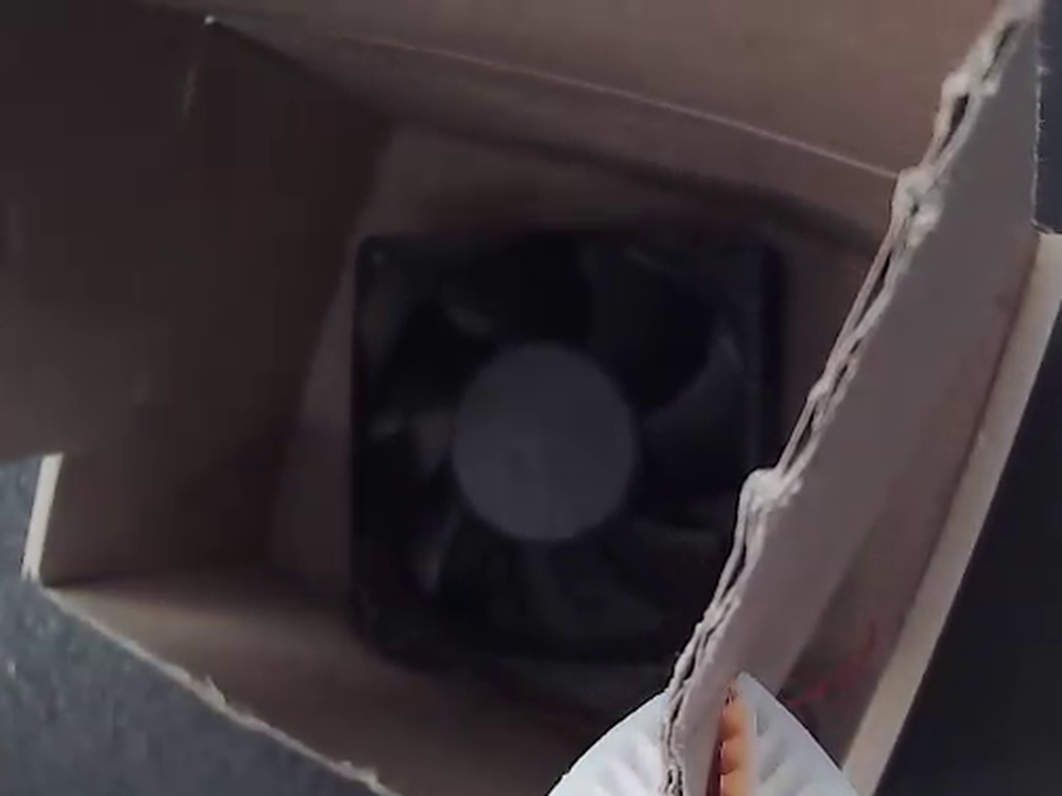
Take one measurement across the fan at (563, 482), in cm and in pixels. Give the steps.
Physical size: about 10.4 cm
Opposite edges: (561, 695), (567, 232)
Apparent size = sqrt((567 - 561)^2 + (695 - 232)^2) = 463 px
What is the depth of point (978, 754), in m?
0.254
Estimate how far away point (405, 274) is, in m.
0.243
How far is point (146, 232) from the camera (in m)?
0.206
